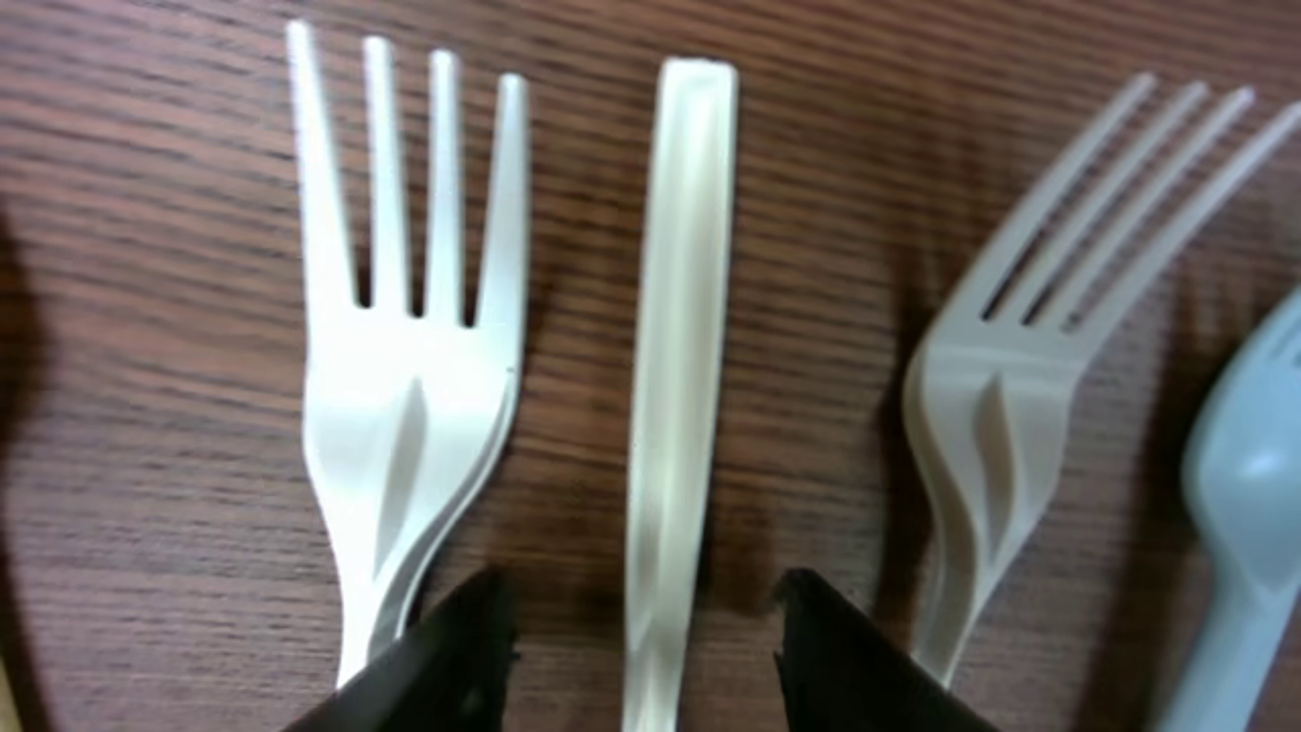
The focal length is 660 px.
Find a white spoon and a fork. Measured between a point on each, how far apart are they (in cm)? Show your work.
White spoon: pixel (1245, 444), depth ~ 9.9 cm
Fork: pixel (413, 375), depth ~ 8.4 cm
Gap in the image plane ~ 12.1 cm
Depth gap = 9.9 - 8.4 = 1.5 cm
Distance = sqrt(gap in the image plane**2 + depth gap**2) = sqrt(12.1**2 + 1.5**2) = 12.2 cm
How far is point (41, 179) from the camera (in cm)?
7.7
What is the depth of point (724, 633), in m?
0.104
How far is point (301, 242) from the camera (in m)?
0.082
